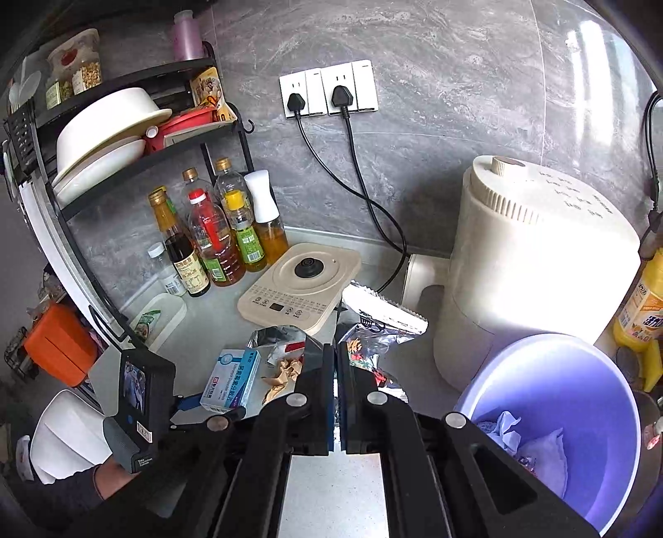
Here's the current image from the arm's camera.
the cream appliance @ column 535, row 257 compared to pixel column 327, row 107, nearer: cream appliance @ column 535, row 257
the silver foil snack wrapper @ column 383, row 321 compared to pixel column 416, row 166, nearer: silver foil snack wrapper @ column 383, row 321
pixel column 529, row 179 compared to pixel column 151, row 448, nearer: pixel column 151, row 448
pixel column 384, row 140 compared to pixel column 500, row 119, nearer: pixel column 500, row 119
